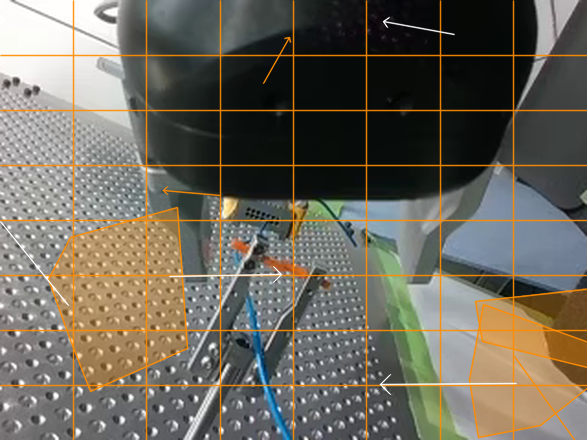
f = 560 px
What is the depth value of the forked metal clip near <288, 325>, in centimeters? About 21.2 centimetres
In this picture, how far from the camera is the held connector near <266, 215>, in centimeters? About 42.7 centimetres
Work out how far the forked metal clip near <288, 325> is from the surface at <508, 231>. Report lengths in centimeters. About 96.7 centimetres
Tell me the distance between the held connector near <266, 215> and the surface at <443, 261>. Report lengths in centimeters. About 57.7 centimetres
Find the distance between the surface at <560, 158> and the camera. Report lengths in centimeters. About 134.1 centimetres
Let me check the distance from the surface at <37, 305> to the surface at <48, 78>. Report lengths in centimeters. About 78.1 centimetres
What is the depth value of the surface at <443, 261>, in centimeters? About 93.3 centimetres
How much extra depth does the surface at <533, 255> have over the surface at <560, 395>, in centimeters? About 34.1 centimetres
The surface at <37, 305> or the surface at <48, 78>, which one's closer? The surface at <37, 305>
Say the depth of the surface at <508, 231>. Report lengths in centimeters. About 108.7 centimetres
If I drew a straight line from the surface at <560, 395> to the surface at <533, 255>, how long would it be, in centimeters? About 38.6 centimetres
